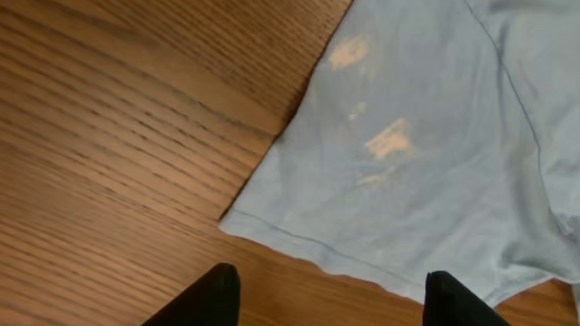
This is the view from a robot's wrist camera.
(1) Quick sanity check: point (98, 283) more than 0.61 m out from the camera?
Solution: No.
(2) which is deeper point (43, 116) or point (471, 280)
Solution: Point (471, 280).
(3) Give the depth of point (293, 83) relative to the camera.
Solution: 0.195 m.
